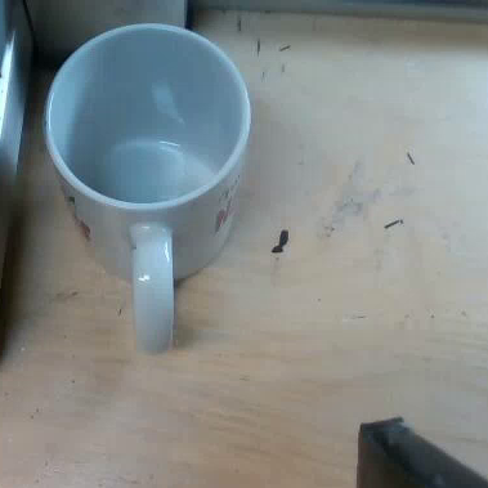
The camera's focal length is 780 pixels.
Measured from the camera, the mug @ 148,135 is 15.3 in away.
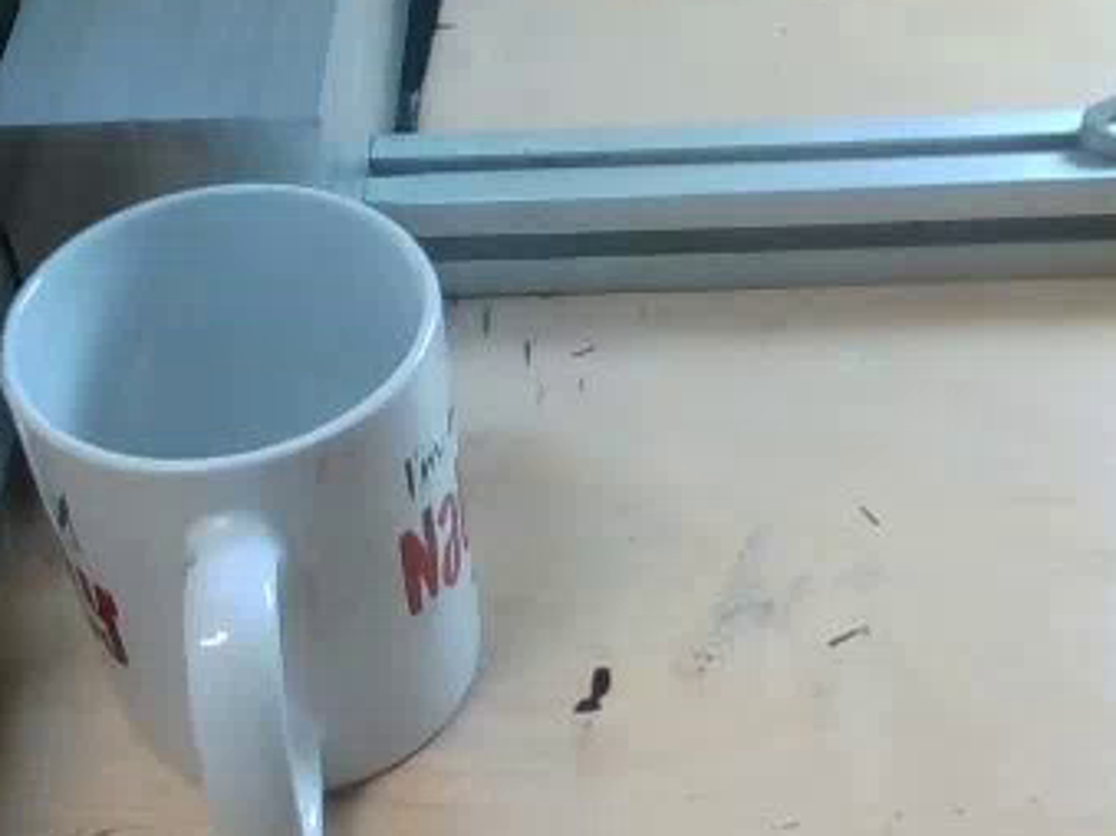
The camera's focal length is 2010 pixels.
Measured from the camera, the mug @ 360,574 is 14.6 in away.
